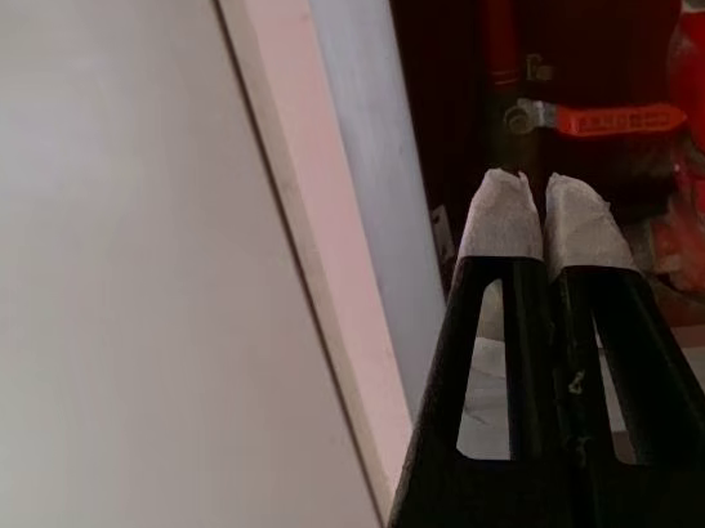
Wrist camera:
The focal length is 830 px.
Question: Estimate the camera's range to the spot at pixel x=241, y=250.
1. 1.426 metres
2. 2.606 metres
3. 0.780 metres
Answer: 3.

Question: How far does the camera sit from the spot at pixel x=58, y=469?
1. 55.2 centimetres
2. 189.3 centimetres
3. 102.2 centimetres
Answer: 3.

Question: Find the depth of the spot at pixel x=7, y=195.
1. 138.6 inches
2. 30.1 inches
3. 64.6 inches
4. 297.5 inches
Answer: 2.

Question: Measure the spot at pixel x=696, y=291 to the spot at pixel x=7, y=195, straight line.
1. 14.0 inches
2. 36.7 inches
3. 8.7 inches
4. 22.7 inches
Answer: 4.

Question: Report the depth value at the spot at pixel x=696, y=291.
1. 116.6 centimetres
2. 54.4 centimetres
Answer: 2.

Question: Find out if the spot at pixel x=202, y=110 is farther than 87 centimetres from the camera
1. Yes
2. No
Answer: 2.

